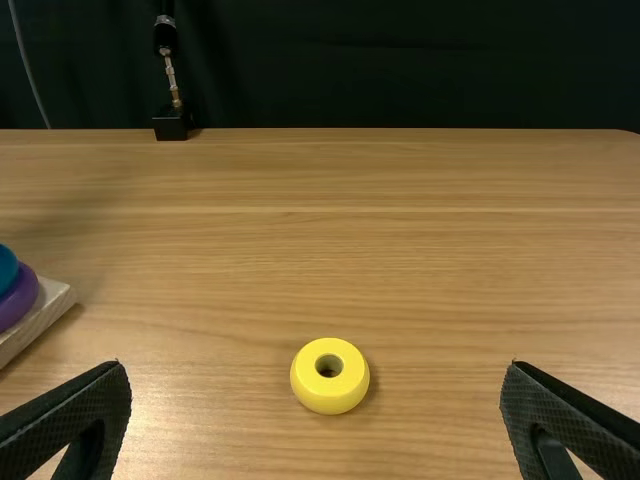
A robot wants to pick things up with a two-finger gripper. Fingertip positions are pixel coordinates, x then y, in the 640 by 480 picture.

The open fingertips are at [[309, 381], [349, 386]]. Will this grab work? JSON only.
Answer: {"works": false, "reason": "too_narrow"}

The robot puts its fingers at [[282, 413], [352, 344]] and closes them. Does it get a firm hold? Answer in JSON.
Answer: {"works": true}

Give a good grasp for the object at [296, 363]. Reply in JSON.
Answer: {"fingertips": [[274, 381], [385, 385]]}

